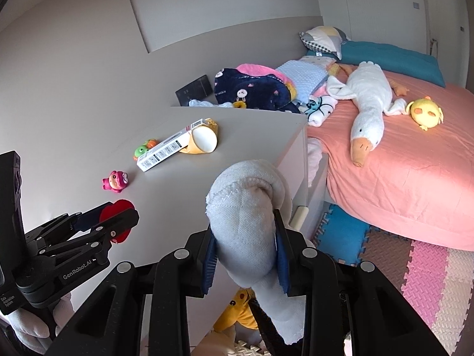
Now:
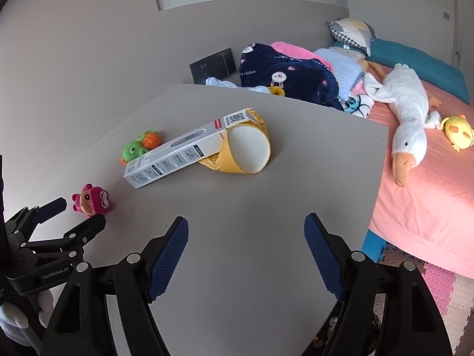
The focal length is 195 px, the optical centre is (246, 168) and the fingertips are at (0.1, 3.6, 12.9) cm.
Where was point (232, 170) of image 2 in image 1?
[197, 152]
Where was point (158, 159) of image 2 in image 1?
[157, 150]
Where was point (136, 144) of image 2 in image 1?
[143, 146]
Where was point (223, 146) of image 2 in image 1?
[190, 140]
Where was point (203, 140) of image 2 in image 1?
[180, 137]
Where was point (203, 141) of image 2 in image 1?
[180, 138]
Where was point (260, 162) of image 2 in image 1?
[211, 146]
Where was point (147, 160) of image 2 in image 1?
[151, 152]
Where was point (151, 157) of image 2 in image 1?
[153, 150]
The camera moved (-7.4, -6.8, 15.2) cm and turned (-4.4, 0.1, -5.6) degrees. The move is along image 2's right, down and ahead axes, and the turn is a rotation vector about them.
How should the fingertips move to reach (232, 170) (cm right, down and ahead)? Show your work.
Match in image 1: (197, 152)
Lens distortion: small
Corrected for the turn = (197, 152) rotated by (4.4, -0.1, 5.6) degrees = (199, 132)
Disparity in y = 132 - 170 = -38 px
Pixels from centre = 132 - 168 = -36 px
Depth = (focal length * move down - pixels from centre * move ahead) / disparity = (195 * (-6.8) - (-36) * 15.2) / (-38) = (-1326 - (-547.2)) / (-38) = -778.8 / (-38) = 20.5 cm
Right of the camera = (x - centre x) * depth / focal length = (232 - 246) * 20.5 / 195 = -1.5 cm
Down from the camera = (y - centre y) * depth / focal length = (170 - 168) * 20.5 / 195 = 0.2 cm
From the fingertips = (right, down, depth) - fingertips = (-1.5, 0.2, 20.5) - (0.1, 3.6, 12.9) = (-1.6, -3.4, 7.6) cm
Would closing now pinch that exact spot? no
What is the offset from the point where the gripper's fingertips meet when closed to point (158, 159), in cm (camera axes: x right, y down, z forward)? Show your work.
Match in image 1: (157, 150)
Lens distortion: too large to triangulate
Depth ~ 19.9 cm
Right of the camera ~ -9.6 cm
Down from the camera ~ -1.0 cm
From the fingertips = (right, down, depth) - fingertips = (-9.6, -1.0, 19.9) - (0.1, 3.6, 12.9) = (-9.7, -4.6, 7.0) cm
Would closing now pinch that exact spot? no
